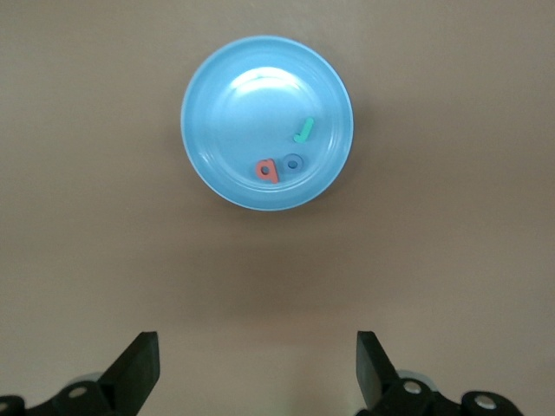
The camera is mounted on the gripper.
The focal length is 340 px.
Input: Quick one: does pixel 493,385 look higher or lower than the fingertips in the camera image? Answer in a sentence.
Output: Pixel 493,385 is lower in the camera image.
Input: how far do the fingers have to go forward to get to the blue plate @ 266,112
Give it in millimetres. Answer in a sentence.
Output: In the gripper's forward direction, the gap from the tips to the blue plate @ 266,112 measures 246 millimetres.
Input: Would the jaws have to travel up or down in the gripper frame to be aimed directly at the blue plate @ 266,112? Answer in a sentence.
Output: In gripper coordinates, the vertical direction toward the blue plate @ 266,112 is up.
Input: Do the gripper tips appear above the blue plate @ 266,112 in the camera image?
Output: No.
